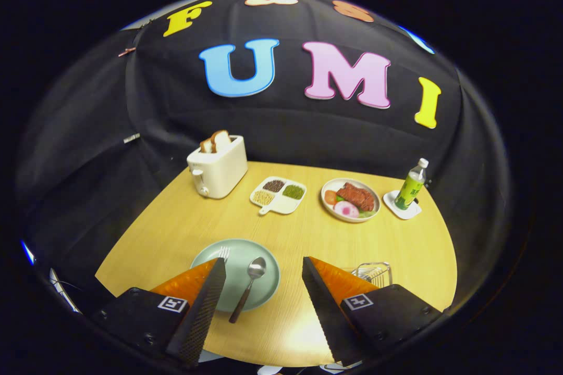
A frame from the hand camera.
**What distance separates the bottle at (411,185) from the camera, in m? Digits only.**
0.373

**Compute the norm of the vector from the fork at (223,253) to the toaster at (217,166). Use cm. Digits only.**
28.8

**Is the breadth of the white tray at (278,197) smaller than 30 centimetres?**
Yes.

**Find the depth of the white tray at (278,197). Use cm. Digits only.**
54.9

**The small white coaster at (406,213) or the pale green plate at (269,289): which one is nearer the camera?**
pale green plate

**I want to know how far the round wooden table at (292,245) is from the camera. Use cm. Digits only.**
41.1

